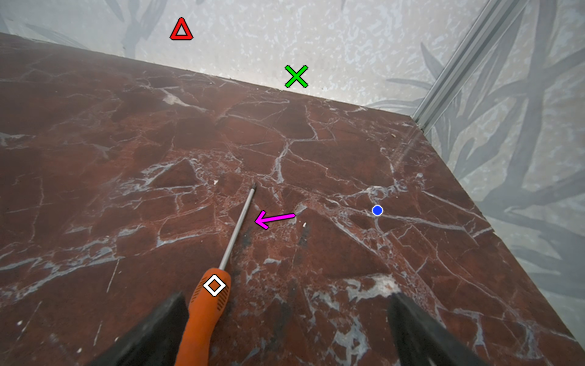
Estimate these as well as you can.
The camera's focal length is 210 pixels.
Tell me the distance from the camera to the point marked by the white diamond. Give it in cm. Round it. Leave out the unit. 14
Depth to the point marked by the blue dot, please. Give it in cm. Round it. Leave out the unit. 24
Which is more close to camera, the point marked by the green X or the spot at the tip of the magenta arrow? spot at the tip of the magenta arrow
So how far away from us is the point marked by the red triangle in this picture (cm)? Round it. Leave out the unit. 36
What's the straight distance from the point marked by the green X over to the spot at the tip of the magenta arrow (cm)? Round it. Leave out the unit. 32
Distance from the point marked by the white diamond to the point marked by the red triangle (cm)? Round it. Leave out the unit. 41
